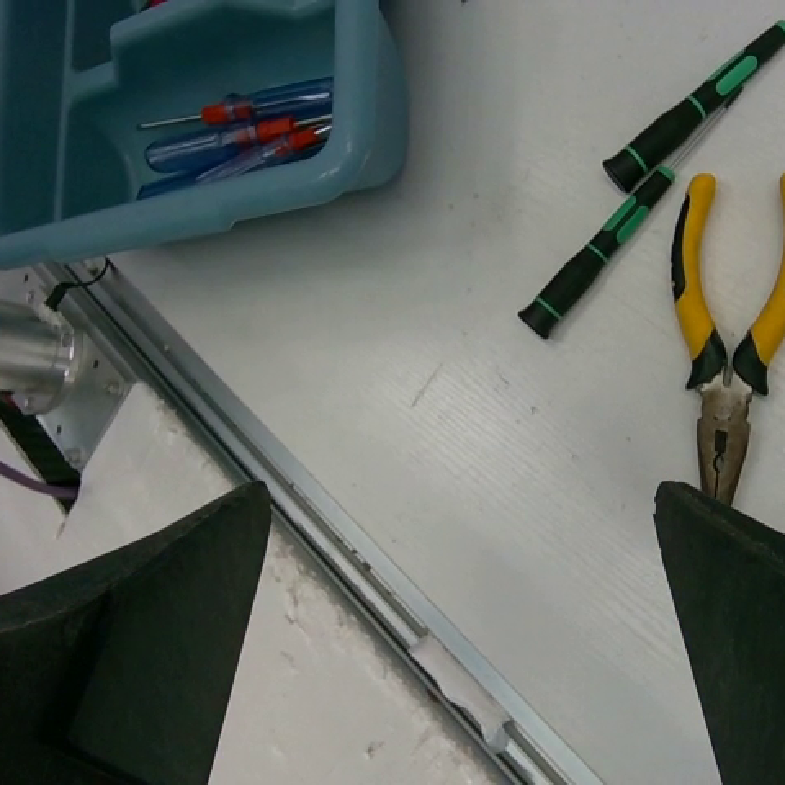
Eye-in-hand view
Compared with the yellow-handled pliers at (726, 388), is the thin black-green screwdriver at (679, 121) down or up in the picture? up
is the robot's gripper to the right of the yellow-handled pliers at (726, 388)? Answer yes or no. no
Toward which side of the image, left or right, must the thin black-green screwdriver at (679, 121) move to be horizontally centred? left
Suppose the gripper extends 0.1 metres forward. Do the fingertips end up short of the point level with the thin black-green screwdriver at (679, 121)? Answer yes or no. yes
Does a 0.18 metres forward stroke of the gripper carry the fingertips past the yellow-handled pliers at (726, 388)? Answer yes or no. yes
